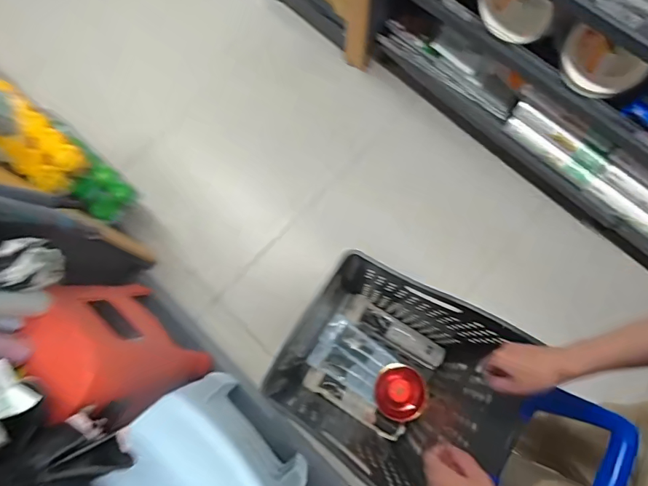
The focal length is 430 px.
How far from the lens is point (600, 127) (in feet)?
3.832

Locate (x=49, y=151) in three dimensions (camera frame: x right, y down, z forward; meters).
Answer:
(-0.681, -0.227, 1.069)

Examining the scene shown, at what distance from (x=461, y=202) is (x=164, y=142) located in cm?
115.3

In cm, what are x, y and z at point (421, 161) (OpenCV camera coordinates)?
(37.5, -31.0, 163.4)

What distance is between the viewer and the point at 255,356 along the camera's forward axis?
4.603ft

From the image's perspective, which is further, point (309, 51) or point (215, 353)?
point (309, 51)

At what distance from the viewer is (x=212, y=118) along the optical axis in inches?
65.82

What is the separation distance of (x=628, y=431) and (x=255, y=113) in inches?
59.58

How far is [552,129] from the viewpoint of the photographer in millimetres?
1323

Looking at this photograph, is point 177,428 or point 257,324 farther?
point 257,324

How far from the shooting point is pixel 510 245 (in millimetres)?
1594

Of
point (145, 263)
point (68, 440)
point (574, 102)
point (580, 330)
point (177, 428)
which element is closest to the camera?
point (68, 440)

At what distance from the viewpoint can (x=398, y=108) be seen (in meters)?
1.645

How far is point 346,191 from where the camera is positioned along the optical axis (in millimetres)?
1679

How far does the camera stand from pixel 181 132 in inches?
65.23

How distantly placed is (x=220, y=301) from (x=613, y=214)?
1300mm

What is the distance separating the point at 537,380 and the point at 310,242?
113.3 cm

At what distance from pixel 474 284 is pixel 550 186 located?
47.1 cm

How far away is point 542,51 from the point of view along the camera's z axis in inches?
45.93

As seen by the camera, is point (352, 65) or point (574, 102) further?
point (352, 65)

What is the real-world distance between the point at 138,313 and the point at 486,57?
4.139 feet

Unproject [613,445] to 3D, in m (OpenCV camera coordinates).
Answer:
(0.381, 0.267, 0.561)

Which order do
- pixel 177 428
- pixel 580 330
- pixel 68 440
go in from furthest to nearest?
pixel 580 330
pixel 177 428
pixel 68 440
